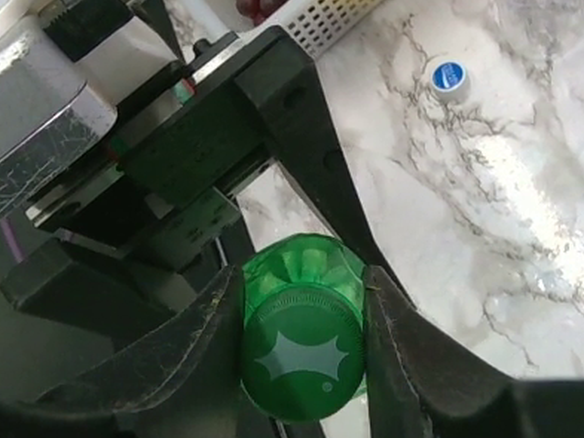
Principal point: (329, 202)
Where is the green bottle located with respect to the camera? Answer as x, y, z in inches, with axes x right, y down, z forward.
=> -0.2, 1.1, 5.0
